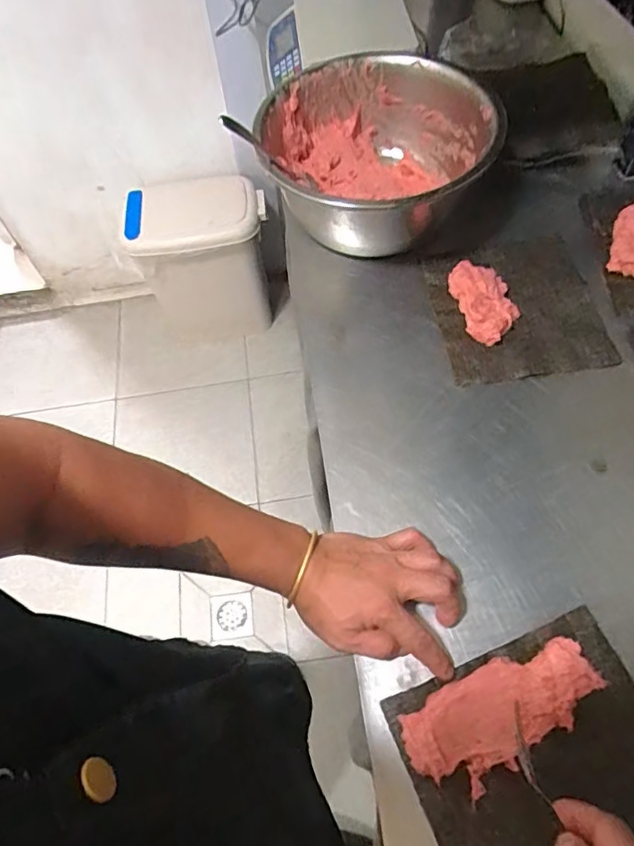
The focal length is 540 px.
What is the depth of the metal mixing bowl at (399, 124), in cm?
68.5
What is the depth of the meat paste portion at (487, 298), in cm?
62.8
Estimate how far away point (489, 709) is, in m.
0.425
